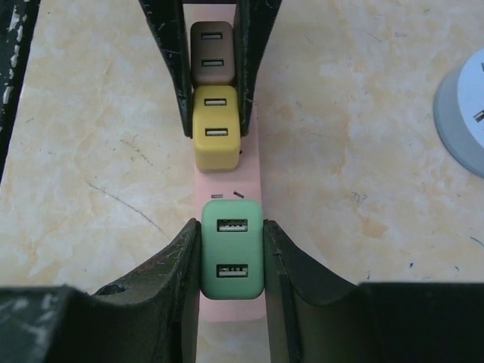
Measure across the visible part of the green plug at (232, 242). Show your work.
Real size ≈ 3.9 cm
Endpoints: (232, 200), (232, 298)
Size in pixels = 298 - 200 = 98 px
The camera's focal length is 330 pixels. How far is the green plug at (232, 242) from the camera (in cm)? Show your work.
Depth = focal length × real size / size in pixels = 330 × 3.9 / 98 = 13.1 cm
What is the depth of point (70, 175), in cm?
24.1
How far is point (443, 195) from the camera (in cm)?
25.5
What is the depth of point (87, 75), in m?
0.260
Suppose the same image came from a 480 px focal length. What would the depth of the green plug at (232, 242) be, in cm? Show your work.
Depth = focal length × real size / size in pixels = 480 × 3.9 / 98 = 19.1 cm
